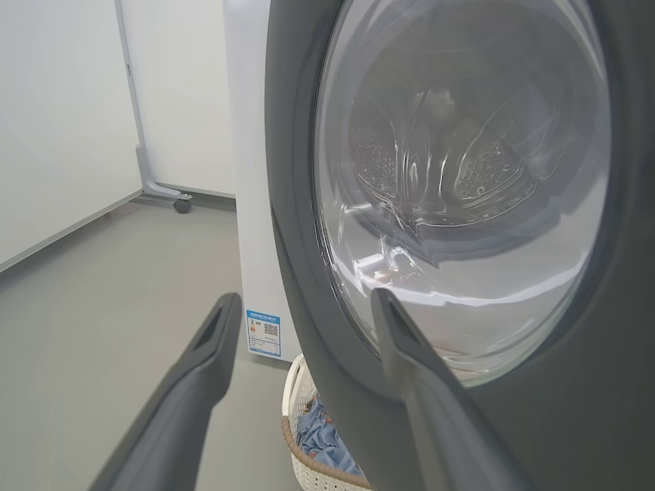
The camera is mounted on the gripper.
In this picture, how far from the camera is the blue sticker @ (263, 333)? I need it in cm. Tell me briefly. Close to 61.1 cm.
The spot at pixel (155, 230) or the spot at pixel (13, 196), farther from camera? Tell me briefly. It would be the spot at pixel (155, 230).
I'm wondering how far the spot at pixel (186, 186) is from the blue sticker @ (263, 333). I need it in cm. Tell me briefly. Close to 76.8 cm.
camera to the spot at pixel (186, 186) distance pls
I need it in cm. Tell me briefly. 116.4 cm.
